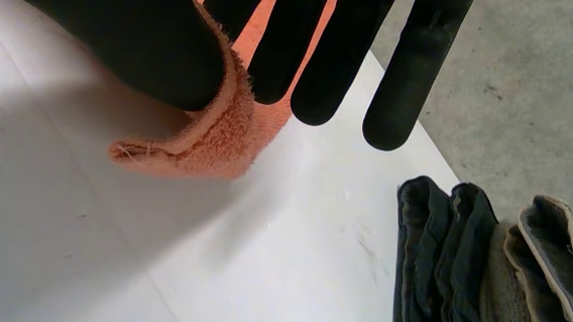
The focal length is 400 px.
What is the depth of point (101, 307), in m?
0.129
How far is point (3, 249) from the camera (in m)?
0.118
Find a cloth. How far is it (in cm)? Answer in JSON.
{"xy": [444, 232], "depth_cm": 30.3}
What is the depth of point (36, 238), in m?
0.126
